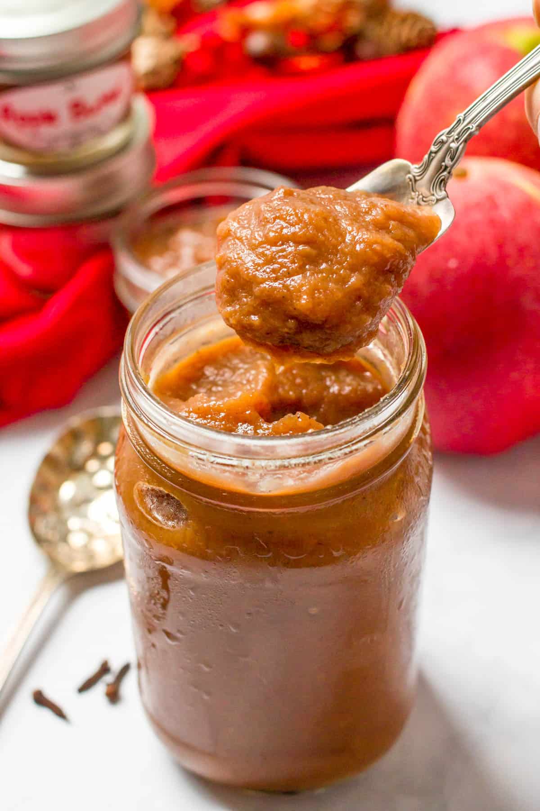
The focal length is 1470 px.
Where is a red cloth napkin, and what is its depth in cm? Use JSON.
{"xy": [283, 114], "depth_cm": 61.3}
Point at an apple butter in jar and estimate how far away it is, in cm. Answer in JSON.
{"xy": [273, 543], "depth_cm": 38.2}
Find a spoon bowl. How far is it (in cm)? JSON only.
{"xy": [78, 496], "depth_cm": 50.7}
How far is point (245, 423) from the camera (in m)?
0.39
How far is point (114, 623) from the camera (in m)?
0.49
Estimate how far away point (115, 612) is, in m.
0.49
